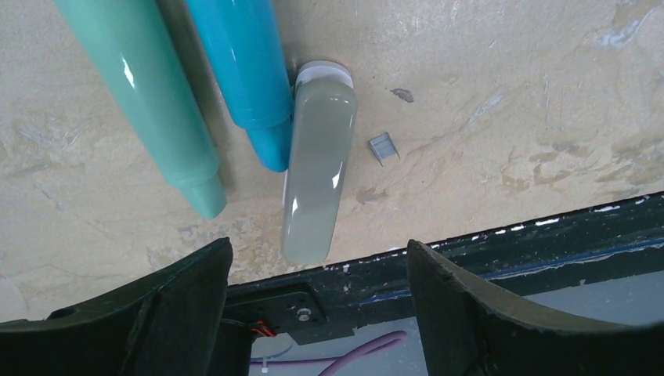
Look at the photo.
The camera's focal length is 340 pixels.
Input: What depth does the camera see the staples at, in meters? Digits only.
Output: 0.210
Input: Planning a pinch grasp on the stapler: how wide is it, in meters? Digits only.
Output: 0.027
Input: Can you estimate how long the stapler is, in meters? Digits only.
Output: 0.109
Input: Which one is closer up, the table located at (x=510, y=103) or the green marker located at (x=142, y=103)?
Output: green marker
Input: Between the stapler and the blue marker located at (x=243, y=70), what's closest to the camera?
Output: blue marker
